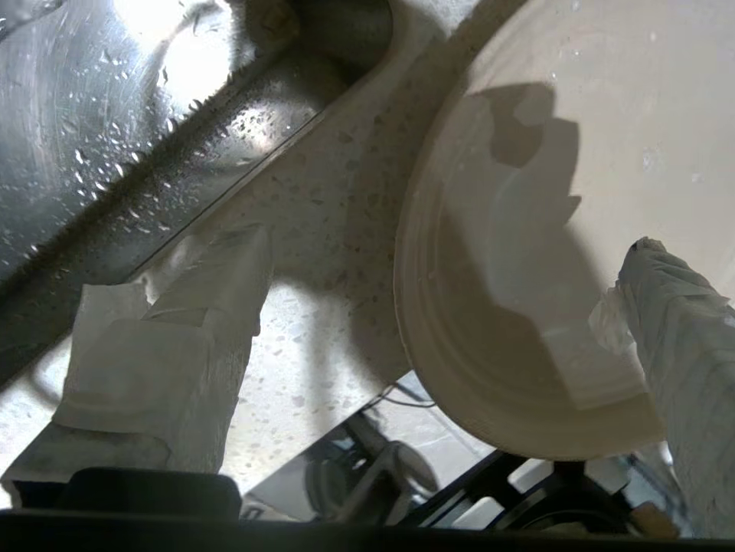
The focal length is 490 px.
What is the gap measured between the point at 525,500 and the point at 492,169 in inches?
8.73

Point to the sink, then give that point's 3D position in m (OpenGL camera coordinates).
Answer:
[24, 154], at (-0.234, 0.083, -0.351)

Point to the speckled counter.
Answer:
[321,231]

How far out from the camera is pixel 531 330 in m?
0.199

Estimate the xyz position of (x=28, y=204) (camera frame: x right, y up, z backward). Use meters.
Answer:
(-0.238, 0.051, -0.362)

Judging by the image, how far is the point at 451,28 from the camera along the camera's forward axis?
154mm

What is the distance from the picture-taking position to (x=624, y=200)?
0.600 ft

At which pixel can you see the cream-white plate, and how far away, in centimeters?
(674, 138), 17.5 centimeters

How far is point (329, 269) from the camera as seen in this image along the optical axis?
0.589ft

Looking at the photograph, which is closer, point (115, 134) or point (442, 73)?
point (442, 73)

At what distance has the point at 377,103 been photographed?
159 millimetres

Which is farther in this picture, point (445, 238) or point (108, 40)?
point (108, 40)

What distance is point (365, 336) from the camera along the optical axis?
0.636ft

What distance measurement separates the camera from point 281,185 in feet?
0.539

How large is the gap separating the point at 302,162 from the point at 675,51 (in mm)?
132

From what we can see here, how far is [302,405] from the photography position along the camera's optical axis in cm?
20.3

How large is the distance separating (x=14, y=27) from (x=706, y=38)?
381 mm

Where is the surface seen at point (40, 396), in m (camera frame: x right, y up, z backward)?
(-0.115, -0.042, -0.180)

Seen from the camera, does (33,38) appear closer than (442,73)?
No
